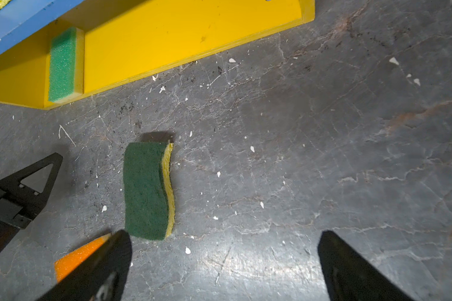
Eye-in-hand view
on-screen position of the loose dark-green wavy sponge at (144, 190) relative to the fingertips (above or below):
above
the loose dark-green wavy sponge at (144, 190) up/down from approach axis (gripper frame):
95 mm down
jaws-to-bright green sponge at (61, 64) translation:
277 mm left, then 17 mm up, then 296 mm forward
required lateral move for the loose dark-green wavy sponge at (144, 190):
left
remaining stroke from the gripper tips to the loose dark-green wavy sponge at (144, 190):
130 mm
